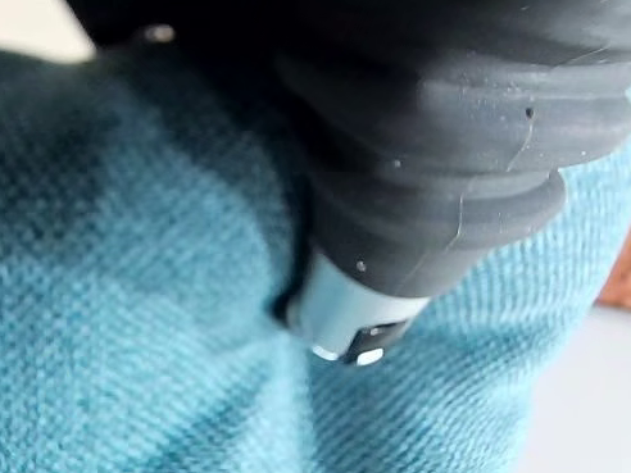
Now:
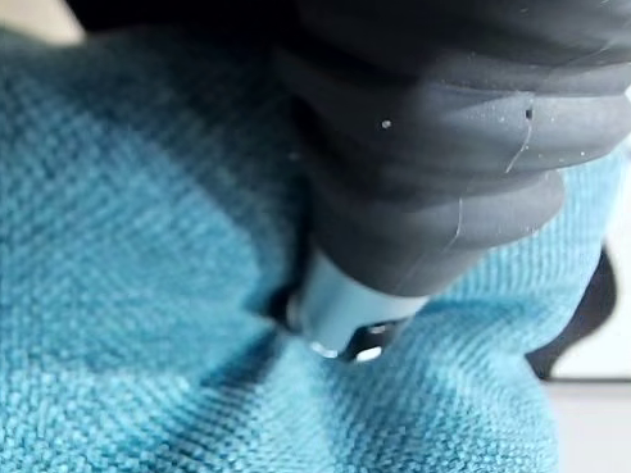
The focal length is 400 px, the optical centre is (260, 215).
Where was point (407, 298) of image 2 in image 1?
on the gripper
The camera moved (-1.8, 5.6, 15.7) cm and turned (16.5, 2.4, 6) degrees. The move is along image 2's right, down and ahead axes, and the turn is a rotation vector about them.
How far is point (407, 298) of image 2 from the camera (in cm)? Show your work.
Same point in image 1: it moves with the camera, so can't triangulate
Estimated depth ≈ 6.6 cm
